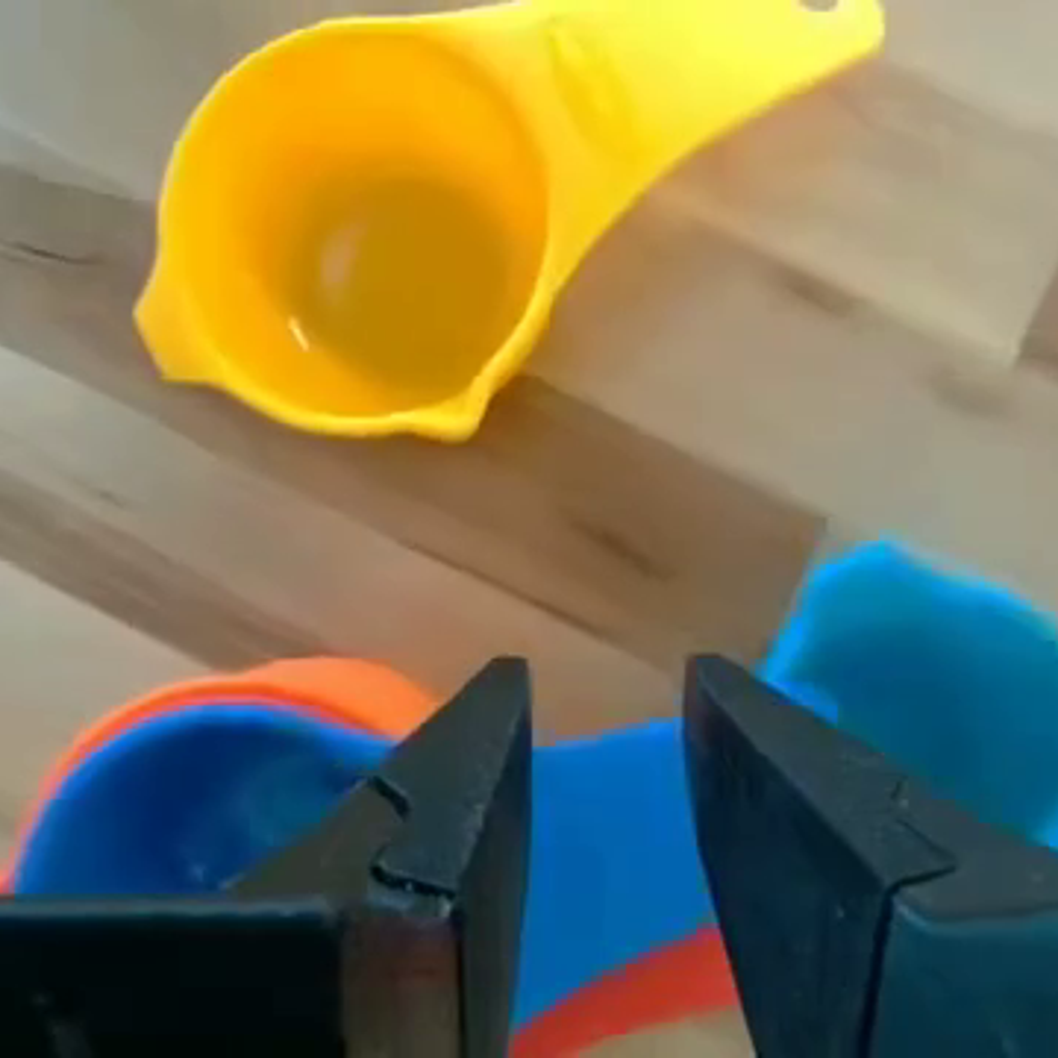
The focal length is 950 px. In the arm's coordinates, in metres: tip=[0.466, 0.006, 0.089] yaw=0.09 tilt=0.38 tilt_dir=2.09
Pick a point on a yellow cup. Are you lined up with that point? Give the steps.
Yellow cup: at (412, 160)
Spot straight below the gripper: (654, 614)
Error right in the image ≈ -0.049 m
Error up in the image ≈ 0.094 m
Image right, in the arm's axes = (cos(yaw), sin(yaw)) = (cos(0.09), sin(0.09)) = (0.996, 0.090)
Image up, in the arm's axes = (-sin(yaw), cos(yaw)) = (-0.090, 0.996)
Move = error right · image right + error up · image up = -0.049 · (0.996, 0.090) + 0.094 · (-0.090, 0.996) = (-0.057, 0.089) m
Target = tip + move = (0.466, 0.006) + (-0.057, 0.089) = (0.409, 0.095) m
Distance to move = √((-0.057)² + 0.089²) = 0.106 m
Lined up (within 0.02 m)? 0.106 ≥ 0.02, so no
